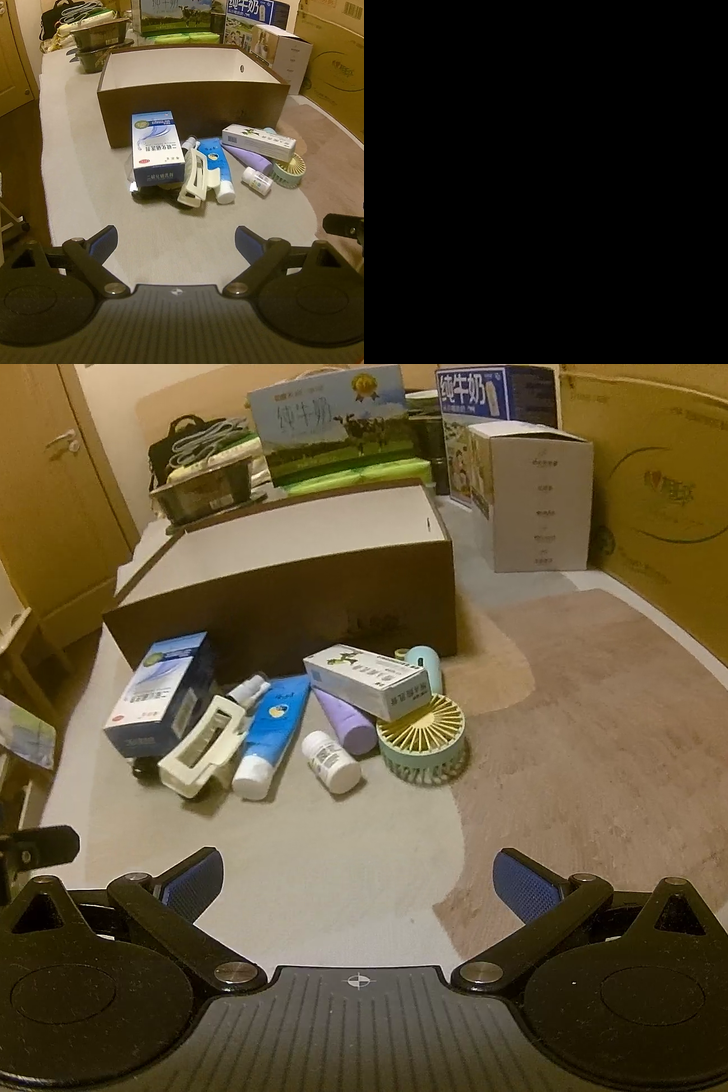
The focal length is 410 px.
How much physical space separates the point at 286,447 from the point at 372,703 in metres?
0.60

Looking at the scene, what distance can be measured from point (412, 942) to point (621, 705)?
0.859 ft

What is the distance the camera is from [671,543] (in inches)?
13.31

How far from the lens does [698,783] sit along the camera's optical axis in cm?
24.5

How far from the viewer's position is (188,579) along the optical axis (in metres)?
0.54

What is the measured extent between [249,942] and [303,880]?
0.06 m

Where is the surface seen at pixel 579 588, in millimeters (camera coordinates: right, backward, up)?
(267, -450, 177)

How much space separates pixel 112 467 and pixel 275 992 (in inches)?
81.72

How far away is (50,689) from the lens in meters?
1.46

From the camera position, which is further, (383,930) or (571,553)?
(571,553)

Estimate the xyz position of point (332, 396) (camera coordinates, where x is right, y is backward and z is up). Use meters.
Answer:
(-0.053, -0.561, 0.583)

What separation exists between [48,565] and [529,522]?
2.09m

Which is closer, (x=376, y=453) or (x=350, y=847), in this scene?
(x=350, y=847)

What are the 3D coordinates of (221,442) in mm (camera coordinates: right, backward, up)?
(-433, -1025, 895)

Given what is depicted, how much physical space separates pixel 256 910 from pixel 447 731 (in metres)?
0.18

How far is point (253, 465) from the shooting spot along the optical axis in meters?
0.68

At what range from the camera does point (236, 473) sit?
25.42 inches

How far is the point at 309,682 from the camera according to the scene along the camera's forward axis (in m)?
0.39

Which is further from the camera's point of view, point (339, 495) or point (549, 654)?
point (339, 495)

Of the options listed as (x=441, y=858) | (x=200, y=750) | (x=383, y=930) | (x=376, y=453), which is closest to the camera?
(x=383, y=930)

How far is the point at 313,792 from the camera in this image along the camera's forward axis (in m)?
0.31

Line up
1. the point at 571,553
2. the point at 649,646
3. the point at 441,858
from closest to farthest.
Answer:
the point at 441,858 < the point at 649,646 < the point at 571,553

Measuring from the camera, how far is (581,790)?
268 millimetres
